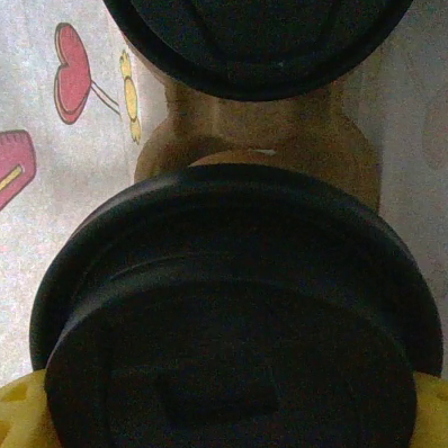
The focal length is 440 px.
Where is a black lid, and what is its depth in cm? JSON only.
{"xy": [235, 323], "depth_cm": 6.9}
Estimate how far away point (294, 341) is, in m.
0.070
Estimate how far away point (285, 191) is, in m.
0.077
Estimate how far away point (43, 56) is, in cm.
12.2
